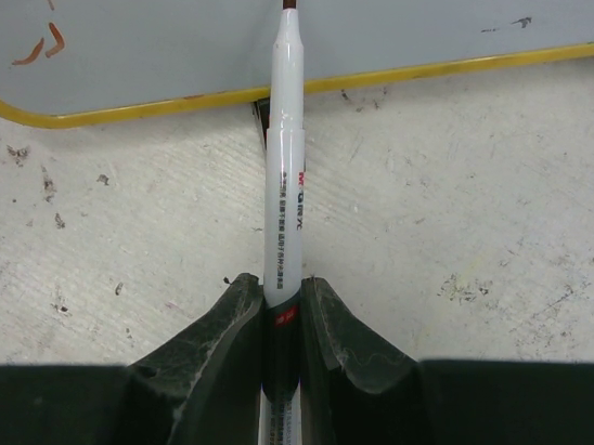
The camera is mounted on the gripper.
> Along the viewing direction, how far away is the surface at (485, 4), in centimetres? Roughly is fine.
14 centimetres or so.
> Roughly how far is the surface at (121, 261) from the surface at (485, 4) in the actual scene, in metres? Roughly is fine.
Approximately 0.15 metres.
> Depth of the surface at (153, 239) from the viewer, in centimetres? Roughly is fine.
Estimated at 18 centimetres.
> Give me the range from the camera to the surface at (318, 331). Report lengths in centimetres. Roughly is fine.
Depth: 9 centimetres.
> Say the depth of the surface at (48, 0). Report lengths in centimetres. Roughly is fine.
11 centimetres.
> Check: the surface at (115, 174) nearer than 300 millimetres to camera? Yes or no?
Yes.
